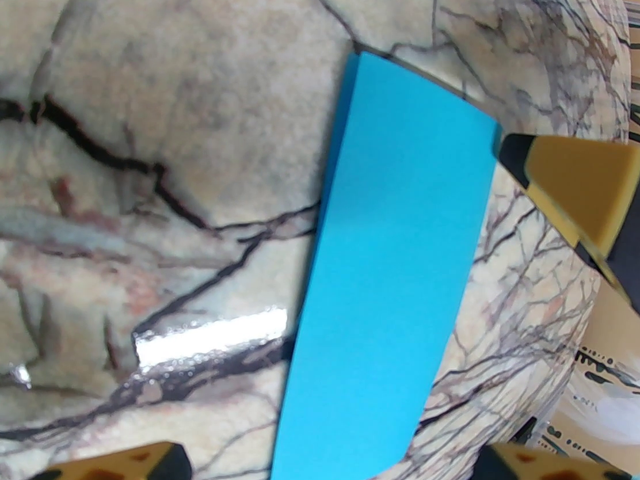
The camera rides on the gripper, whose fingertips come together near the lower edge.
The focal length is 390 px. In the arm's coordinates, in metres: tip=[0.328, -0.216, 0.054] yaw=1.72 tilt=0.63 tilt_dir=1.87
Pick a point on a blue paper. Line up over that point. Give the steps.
Blue paper: pixel (410, 166)
Where the gripper would land: (231, 366)
Offset right in the picture ~ 0.075 m
Offset up in the picture ~ 0.065 m
Picture right, in the arm's axes = (cos(yaw), sin(yaw)) = (cos(1.72), sin(1.72)) = (-0.149, 0.989)
Picture up, in the arm's axes = (-sin(yaw), cos(yaw)) = (-0.989, -0.149)
Move = offset right * picture right + offset up * picture up = 0.075 * (-0.149, 0.989) + 0.065 * (-0.989, -0.149) = (-0.075, 0.064) m
Target = tip + move = (0.328, -0.216) + (-0.075, 0.064) = (0.253, -0.152) m
Distance to move = sqrt((-0.075)**2 + 0.064**2) = 0.099 m
Lined up already (within 0.02 m)? 0.099 >= 0.02, so no
